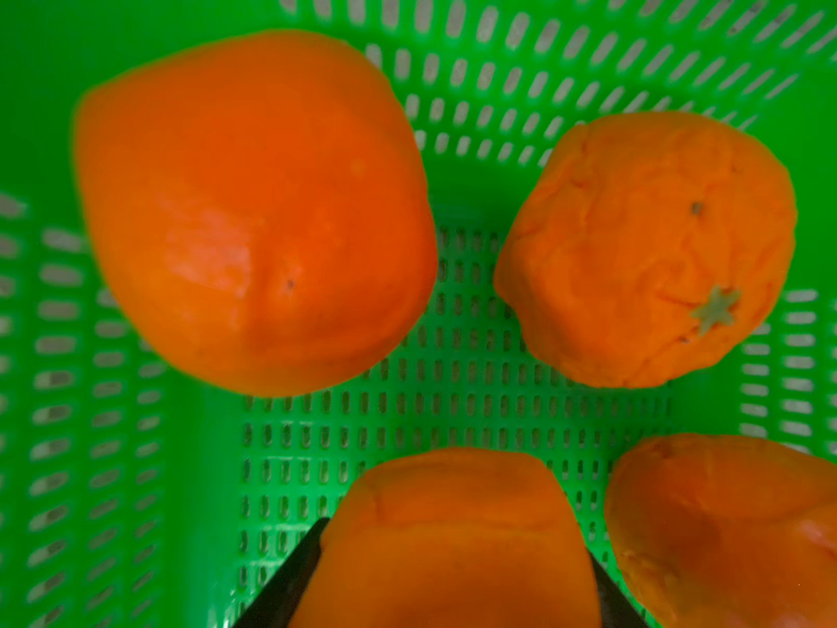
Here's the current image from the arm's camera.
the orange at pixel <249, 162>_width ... 6cm
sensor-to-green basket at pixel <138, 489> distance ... 10cm
